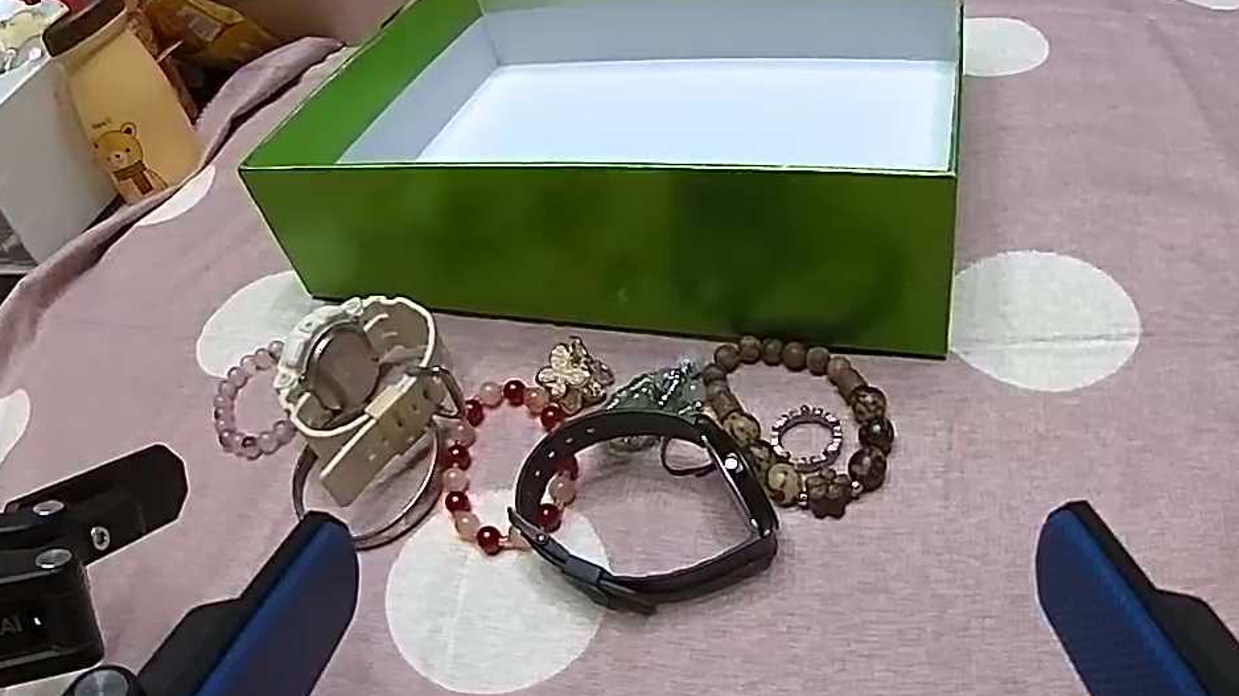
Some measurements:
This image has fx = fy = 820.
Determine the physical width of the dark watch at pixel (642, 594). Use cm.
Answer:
6.7 cm
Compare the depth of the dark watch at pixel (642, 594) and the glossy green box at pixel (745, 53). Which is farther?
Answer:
It would be the glossy green box.
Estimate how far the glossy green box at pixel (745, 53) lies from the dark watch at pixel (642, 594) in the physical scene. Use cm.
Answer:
roughly 30.2 cm
